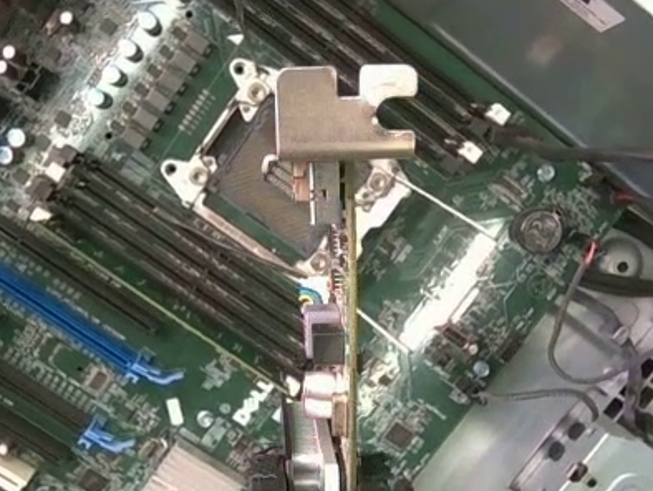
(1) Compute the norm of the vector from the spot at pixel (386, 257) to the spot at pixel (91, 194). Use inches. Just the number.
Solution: 5.6
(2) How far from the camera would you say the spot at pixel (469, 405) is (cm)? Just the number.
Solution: 33.5
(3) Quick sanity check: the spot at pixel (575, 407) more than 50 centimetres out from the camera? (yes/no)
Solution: no
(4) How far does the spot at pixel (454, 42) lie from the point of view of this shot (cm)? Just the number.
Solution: 30.4
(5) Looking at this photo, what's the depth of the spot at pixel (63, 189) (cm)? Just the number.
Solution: 29.1
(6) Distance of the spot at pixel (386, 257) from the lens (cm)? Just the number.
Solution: 32.1
